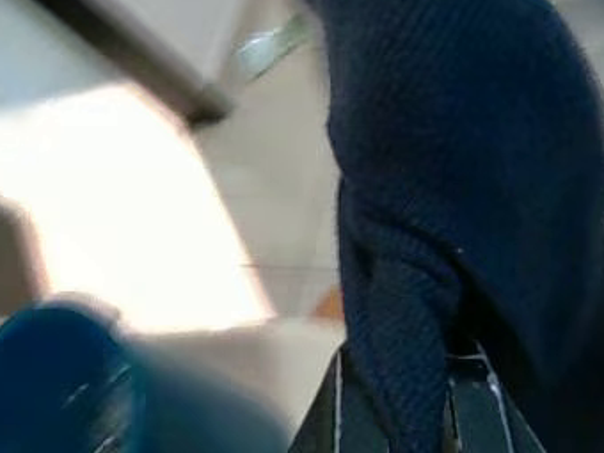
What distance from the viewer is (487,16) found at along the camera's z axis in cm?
8.9

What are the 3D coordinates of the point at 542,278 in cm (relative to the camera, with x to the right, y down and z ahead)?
(3.4, 0.7, 10.1)

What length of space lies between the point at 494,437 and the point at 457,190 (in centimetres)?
3.2

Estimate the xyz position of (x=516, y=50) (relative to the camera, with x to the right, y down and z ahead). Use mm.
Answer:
(28, -23, 92)

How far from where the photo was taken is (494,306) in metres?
0.096

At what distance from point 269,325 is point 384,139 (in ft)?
2.599

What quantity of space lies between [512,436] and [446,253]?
2.5 cm

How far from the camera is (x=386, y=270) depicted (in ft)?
0.289

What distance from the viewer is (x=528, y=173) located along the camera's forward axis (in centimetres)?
9.6

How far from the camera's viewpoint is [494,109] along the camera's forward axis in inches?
3.61

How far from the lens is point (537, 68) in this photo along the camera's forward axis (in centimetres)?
9.4

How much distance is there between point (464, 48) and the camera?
89 millimetres

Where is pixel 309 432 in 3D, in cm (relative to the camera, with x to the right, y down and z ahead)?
(0.1, 2.3, 7.8)

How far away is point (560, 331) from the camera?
108 mm

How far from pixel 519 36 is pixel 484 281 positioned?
0.105 ft

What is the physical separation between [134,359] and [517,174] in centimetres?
56.5

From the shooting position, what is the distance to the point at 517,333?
100 mm
